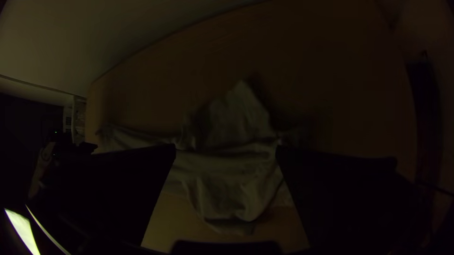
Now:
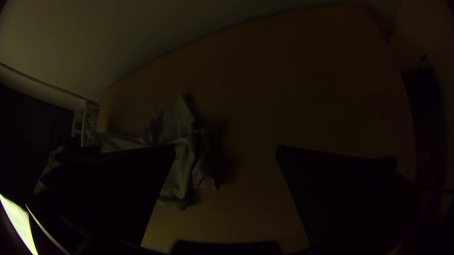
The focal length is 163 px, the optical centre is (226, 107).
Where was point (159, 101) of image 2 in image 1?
[142, 99]
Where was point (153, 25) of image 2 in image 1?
[133, 15]
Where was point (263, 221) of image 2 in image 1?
[257, 229]
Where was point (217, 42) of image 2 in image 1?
[203, 31]
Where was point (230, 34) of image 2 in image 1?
[218, 22]
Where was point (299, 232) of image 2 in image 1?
[293, 239]
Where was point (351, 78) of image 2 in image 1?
[357, 78]
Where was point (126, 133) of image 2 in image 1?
[112, 132]
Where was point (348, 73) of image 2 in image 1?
[354, 72]
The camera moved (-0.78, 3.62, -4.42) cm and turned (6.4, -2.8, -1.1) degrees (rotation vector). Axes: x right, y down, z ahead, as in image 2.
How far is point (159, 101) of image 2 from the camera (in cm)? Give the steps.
In image 1: (142, 99)
Lens distortion: too large to triangulate
Depth ≈ 46.7 cm
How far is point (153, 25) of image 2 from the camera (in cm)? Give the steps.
In image 1: (133, 15)
Lens distortion: too large to triangulate
Depth ≈ 41.1 cm
